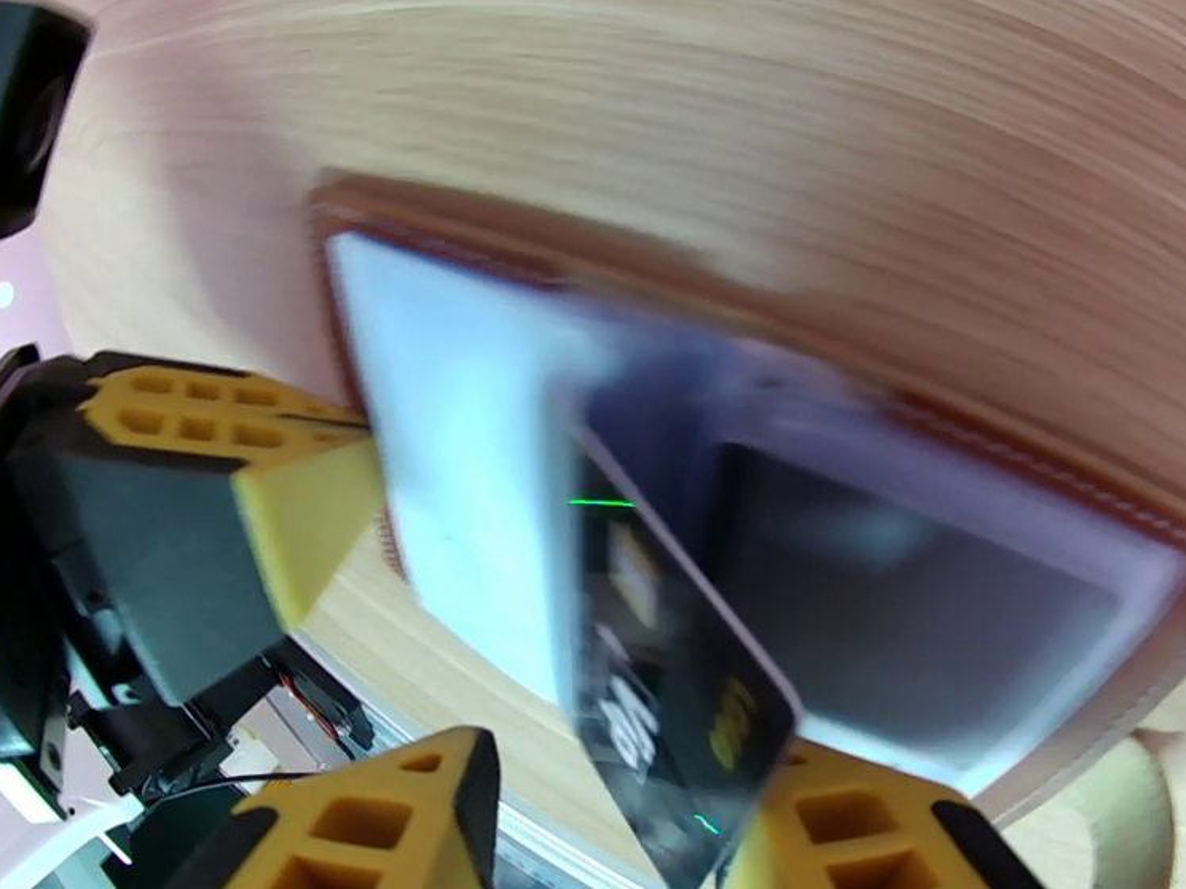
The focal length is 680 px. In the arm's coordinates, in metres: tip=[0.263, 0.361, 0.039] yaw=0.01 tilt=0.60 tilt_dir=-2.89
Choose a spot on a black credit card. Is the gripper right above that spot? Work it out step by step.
Black credit card: at (689, 716)
Going straight down, the gripper lands at: (707, 618)
Gap right in the picture: about 0.010 m, after correcting for the viewing angle (in raw pixels, the point is left of the landing spot)
Gap up in the picture: about 0.020 m, after correcting for the viewing angle (in raw pixels, the point is below the landing spot)
Picture right, in the arm's axes = (cos(yaw), sin(yaw)) = (cos(0.01), sin(0.01)) = (1.000, 0.010)
Picture up, in the arm's axes = (-sin(yaw), cos(yaw)) = (-0.010, 1.000)
Move = gap right * picture right + gap up * picture up = 0.010 * (1.000, 0.010) + 0.020 * (-0.010, 1.000) = (0.010, 0.020) m
Goal = tip + move = (0.263, 0.361) + (0.010, 0.020) = (0.273, 0.381) m
Length of the move = sqrt(0.010^2 + 0.020^2) = 0.022 m
Lined up (within 0.02 m)? 0.022 >= 0.02, so no
